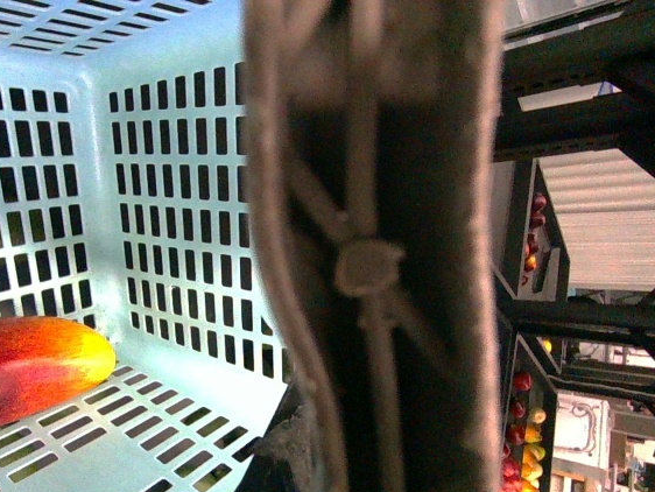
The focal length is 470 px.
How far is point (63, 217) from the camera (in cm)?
30.2
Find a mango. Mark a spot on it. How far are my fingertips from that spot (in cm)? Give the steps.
Where the fingertips would meet: at (322, 384), depth ≈ 10.2 cm
Mango: at (2, 371), depth ≈ 24.1 cm
Ahead = object depth - fingertip depth = 24.1 - 10.2 = 13.9 cm
Right of the fingertips ≈ -15.5 cm
Down from the fingertips ≈ 2.3 cm
Straight-line distance = √(ahead² + right² + down²) = √(13.9² + (-15.5)² + 2.3²) = 20.9 cm
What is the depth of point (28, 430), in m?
0.271
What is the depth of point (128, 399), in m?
0.309
